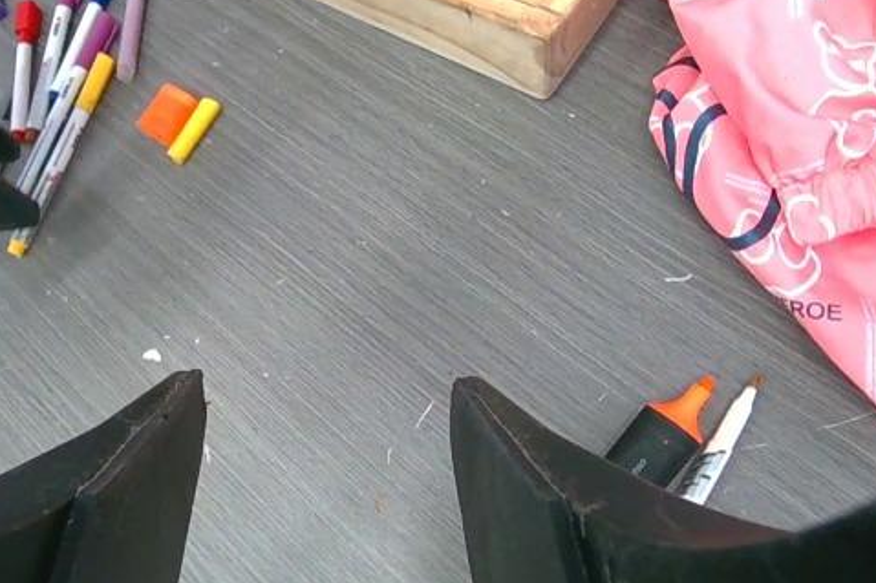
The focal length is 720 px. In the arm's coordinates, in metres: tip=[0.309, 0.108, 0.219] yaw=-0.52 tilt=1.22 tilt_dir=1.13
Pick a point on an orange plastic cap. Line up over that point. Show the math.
Orange plastic cap: pixel (165, 117)
Going straight down, the gripper lands at: (424, 485)
Error right in the picture ≈ -0.143 m
Error up in the picture ≈ 0.213 m
Picture right, in the arm's axes = (cos(yaw), sin(yaw)) = (cos(-0.52), sin(-0.52)) = (0.868, -0.497)
Picture up, in the arm's axes = (-sin(yaw), cos(yaw)) = (0.497, 0.868)
Move = error right × picture right + error up × picture up = -0.143 × (0.868, -0.497) + 0.213 × (0.497, 0.868) = (-0.018, 0.256) m
Goal = tip + move = (0.309, 0.108) + (-0.018, 0.256) = (0.291, 0.364) m
Length of the move = √((-0.018)² + 0.256²) = 0.257 m
Lined up before moving (within 0.02 m)? 0.257 ≥ 0.02, so no
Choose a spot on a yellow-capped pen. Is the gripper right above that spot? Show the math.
Yellow-capped pen: pixel (99, 75)
Going straight down, the gripper lands at: (424, 485)
Error right in the picture ≈ -0.194 m
Error up in the picture ≈ 0.254 m
Picture right, in the arm's axes = (cos(yaw), sin(yaw)) = (cos(-0.52), sin(-0.52)) = (0.868, -0.497)
Picture up, in the arm's axes = (-sin(yaw), cos(yaw)) = (0.497, 0.868)
Move = error right × picture right + error up × picture up = -0.194 × (0.868, -0.497) + 0.254 × (0.497, 0.868) = (-0.042, 0.317) m
Goal = tip + move = (0.309, 0.108) + (-0.042, 0.317) = (0.267, 0.425) m
Length of the move = √((-0.042)² + 0.317²) = 0.320 m
Lined up (within 0.02 m)? 0.320 ≥ 0.02, so no
